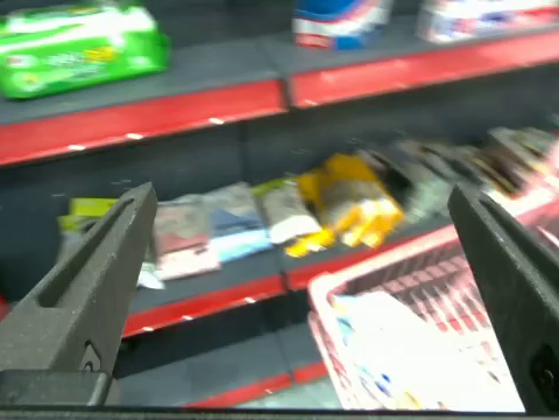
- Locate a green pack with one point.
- 72,48
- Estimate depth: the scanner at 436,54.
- I can't tell, because I don't see any scanner.
